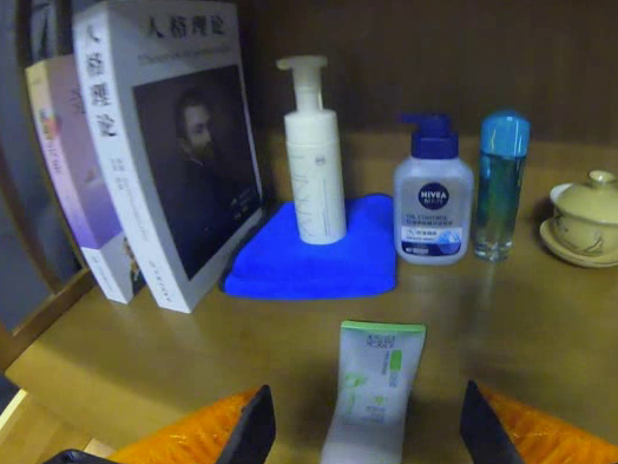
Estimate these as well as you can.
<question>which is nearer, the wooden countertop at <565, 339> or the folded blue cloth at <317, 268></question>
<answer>Pretty sure it's the wooden countertop.</answer>
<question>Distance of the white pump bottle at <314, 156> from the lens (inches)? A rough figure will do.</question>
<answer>About 12 inches from the camera.</answer>
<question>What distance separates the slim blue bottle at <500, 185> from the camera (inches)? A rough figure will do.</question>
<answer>Estimated at 10 inches.</answer>
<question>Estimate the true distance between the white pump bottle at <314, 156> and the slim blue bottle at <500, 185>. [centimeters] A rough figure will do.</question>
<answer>I'd say 14 centimeters.</answer>
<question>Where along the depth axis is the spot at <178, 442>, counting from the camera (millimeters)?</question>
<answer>100 millimeters, roughly.</answer>
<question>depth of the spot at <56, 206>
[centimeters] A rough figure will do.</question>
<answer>About 29 centimeters from the camera.</answer>
